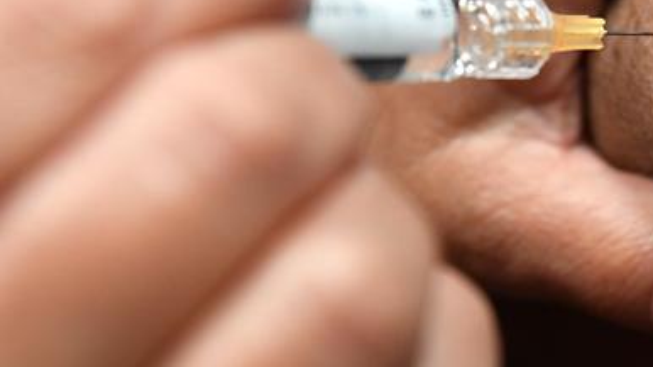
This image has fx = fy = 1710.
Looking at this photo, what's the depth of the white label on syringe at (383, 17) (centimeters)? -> roughly 18.5 cm
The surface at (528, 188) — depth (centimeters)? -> roughly 23.5 cm
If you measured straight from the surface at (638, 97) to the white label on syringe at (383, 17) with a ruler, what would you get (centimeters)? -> roughly 5.0 cm
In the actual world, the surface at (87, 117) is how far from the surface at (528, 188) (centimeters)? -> roughly 9.1 cm
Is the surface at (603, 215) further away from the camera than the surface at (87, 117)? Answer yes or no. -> yes
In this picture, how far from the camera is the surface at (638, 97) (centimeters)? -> roughly 22.4 cm
